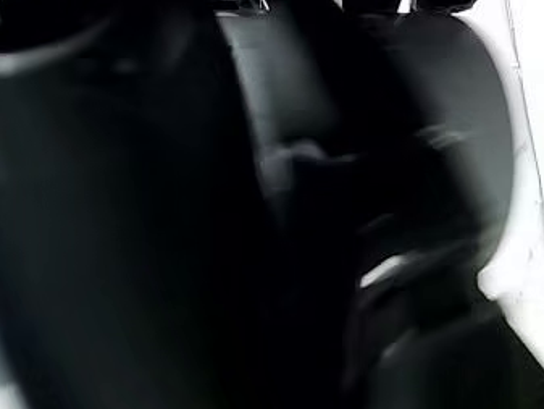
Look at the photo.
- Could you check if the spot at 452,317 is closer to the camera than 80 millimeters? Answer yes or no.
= Yes.
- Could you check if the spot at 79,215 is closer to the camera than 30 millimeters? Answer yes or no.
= No.
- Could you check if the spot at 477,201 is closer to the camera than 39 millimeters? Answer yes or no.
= No.
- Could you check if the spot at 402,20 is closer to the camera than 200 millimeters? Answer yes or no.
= Yes.
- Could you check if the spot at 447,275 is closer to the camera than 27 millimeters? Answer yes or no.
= No.
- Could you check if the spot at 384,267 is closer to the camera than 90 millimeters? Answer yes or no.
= Yes.
